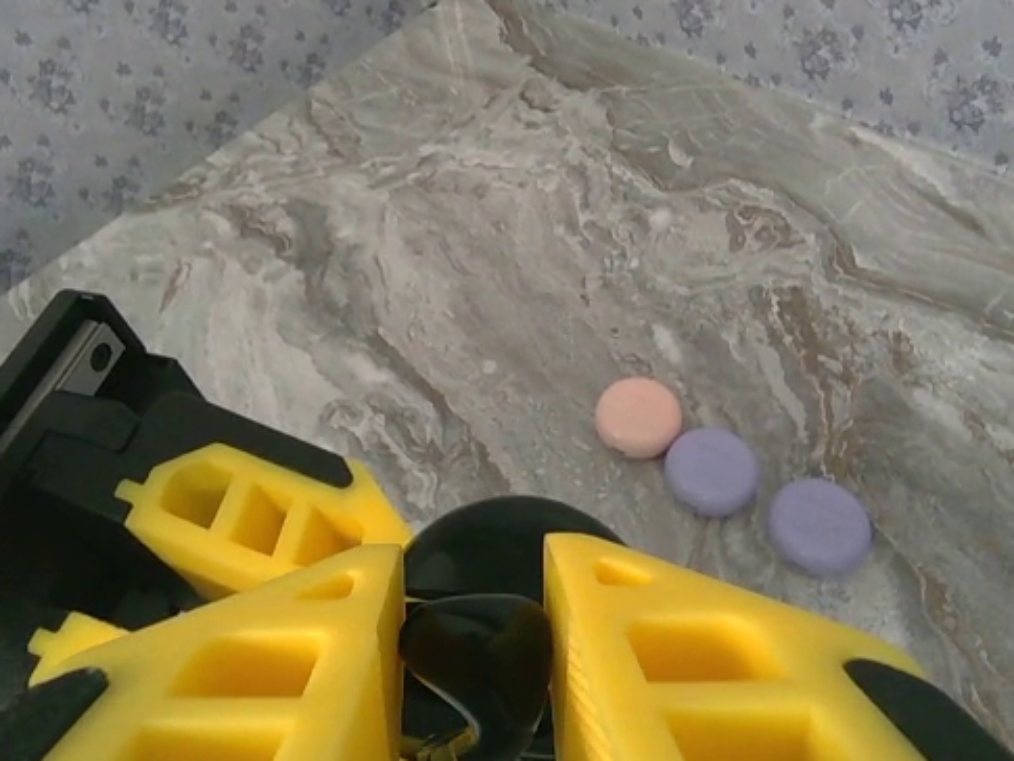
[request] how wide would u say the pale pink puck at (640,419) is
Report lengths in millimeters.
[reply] I'd put it at 48 millimeters.
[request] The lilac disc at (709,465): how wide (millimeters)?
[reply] About 48 millimeters.
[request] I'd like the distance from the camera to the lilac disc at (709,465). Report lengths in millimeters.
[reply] I'd say 441 millimeters.
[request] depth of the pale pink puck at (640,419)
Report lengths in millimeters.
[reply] I'd estimate 466 millimeters.
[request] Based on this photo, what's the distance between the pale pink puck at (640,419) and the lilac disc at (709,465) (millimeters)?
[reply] ~46 millimeters
